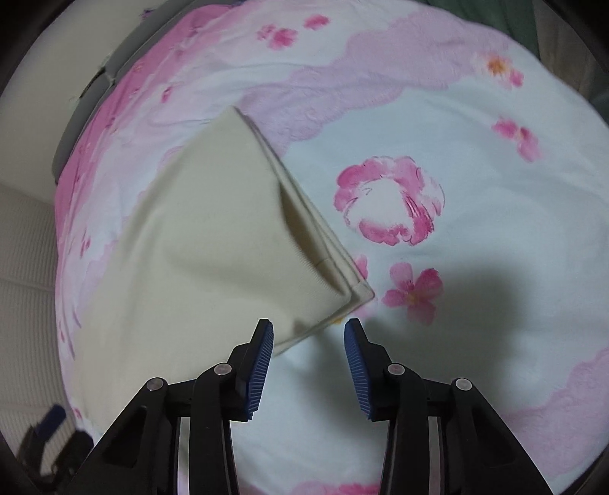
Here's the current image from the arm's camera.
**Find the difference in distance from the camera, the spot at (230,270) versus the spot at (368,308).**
45 millimeters

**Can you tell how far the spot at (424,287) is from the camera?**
122 millimeters

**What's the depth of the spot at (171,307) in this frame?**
205 millimeters

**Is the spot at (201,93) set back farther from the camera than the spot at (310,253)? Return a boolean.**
true

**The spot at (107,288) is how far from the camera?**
277 millimeters

